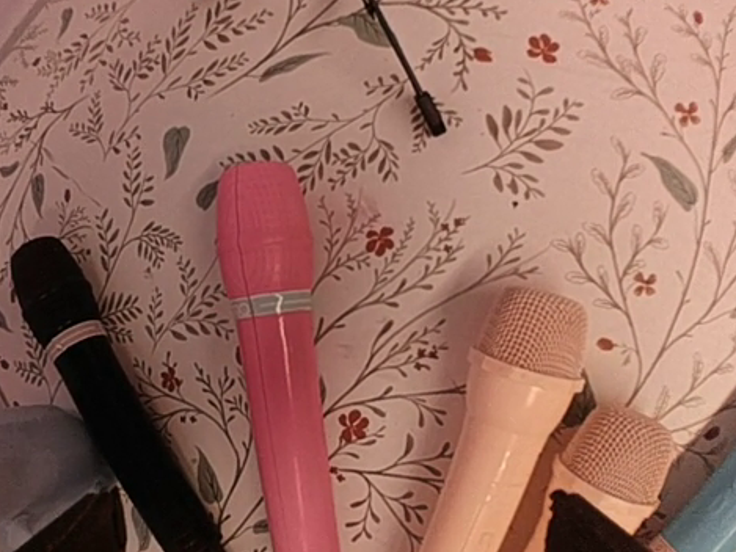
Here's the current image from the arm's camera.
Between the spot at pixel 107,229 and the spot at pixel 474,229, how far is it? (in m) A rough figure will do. Approx. 0.21 m
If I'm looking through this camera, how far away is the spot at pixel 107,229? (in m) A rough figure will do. Approx. 0.30 m
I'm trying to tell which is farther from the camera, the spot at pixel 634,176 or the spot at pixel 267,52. The spot at pixel 267,52
